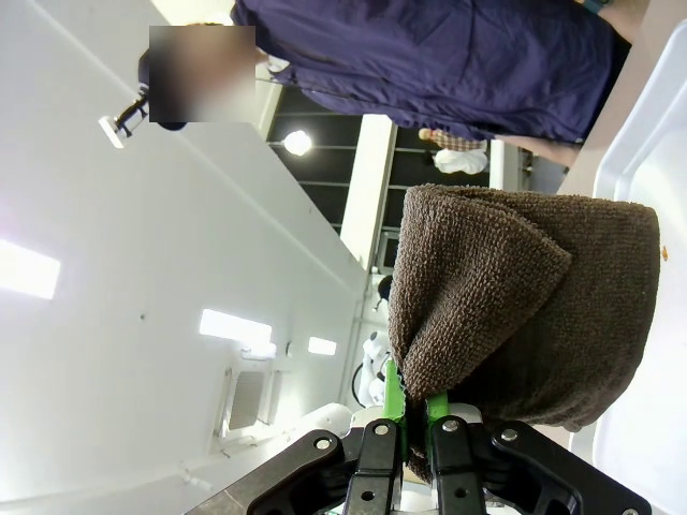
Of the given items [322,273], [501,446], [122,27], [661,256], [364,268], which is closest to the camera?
[501,446]

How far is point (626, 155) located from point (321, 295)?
4.231 m

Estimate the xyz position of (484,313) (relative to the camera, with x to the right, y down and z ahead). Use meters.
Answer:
(0.040, 0.012, 0.102)

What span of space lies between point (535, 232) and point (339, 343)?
5.172 meters

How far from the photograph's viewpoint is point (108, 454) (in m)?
1.710

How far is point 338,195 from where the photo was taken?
5.989m

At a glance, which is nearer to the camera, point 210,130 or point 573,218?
point 573,218

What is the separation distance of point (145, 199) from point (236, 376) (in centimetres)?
157.7

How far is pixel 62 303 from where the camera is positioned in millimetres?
1501

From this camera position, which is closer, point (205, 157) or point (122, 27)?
point (122, 27)

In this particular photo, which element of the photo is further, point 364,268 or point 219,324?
point 364,268

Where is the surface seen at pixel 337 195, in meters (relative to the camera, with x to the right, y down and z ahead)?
(-0.005, -1.137, 5.995)

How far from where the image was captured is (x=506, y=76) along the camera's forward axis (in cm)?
49.5

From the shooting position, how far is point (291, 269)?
373.6 centimetres

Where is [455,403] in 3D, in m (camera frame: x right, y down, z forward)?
(0.036, 0.041, 0.111)

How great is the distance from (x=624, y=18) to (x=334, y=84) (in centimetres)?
47.8

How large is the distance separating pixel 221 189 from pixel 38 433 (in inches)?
77.33

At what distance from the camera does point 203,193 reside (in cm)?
246.7

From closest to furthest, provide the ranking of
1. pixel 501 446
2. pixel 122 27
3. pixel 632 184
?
pixel 501 446 < pixel 632 184 < pixel 122 27

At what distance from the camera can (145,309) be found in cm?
203.5

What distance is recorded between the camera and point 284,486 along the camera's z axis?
0.270ft

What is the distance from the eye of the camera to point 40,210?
4.463ft

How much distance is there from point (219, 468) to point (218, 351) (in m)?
0.951
